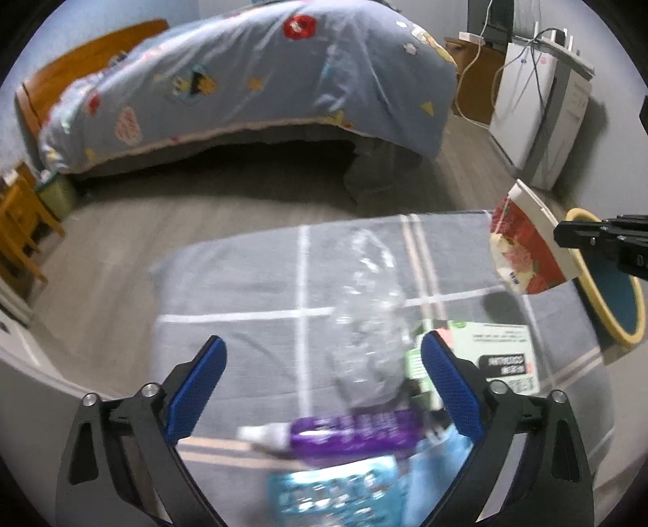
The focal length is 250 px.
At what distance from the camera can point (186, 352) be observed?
199 millimetres

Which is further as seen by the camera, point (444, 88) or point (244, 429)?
point (444, 88)

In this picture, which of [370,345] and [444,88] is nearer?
[370,345]

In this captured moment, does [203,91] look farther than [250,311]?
Yes

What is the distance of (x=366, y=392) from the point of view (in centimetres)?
18.1

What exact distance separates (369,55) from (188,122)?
1.699 ft

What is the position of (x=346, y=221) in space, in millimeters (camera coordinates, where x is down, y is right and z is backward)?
(-53, 25, -282)

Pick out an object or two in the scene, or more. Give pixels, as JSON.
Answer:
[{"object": "clear plastic bag", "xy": [364, 332]}]

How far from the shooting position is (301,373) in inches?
7.57

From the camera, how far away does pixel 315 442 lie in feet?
0.448

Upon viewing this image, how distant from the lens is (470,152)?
84.6cm

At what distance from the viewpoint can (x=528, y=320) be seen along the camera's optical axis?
7.87 inches

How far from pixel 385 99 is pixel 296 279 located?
0.434 meters

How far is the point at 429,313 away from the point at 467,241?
114 millimetres

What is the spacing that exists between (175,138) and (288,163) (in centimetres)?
38.8

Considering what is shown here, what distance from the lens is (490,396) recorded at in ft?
0.198

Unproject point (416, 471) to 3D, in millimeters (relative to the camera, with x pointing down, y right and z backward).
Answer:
(148, 67, -127)

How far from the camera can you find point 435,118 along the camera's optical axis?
0.440 metres
